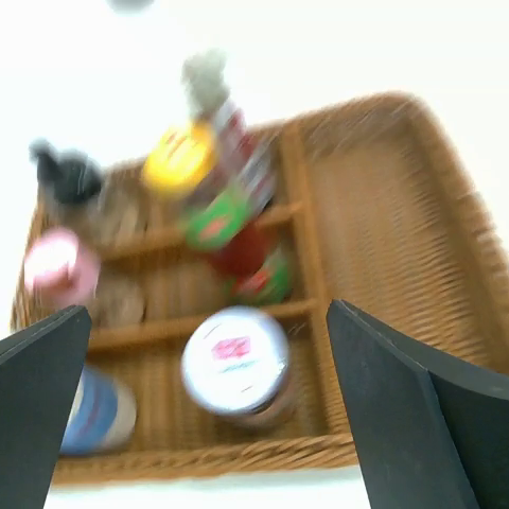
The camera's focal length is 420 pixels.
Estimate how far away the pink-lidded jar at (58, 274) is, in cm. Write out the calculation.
True size ≈ 5.3 cm
Endpoints: (38, 295), (86, 247)
Apparent size = √((86 - 38)² + (295 - 247)²) = 68 px
Distance = focal length · true size / apparent size = 420 · 5.3 / 68 = 32.7 cm
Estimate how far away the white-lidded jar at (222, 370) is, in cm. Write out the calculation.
True size ≈ 6.8 cm
Endpoints: (183, 376), (288, 361)
Apparent size = √((288 - 183)² + (376 - 361)²) = 106 px
Distance = focal length · true size / apparent size = 420 · 6.8 / 106 = 26.9 cm
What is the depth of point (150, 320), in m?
0.41
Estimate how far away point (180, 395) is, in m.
0.36
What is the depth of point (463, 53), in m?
0.45
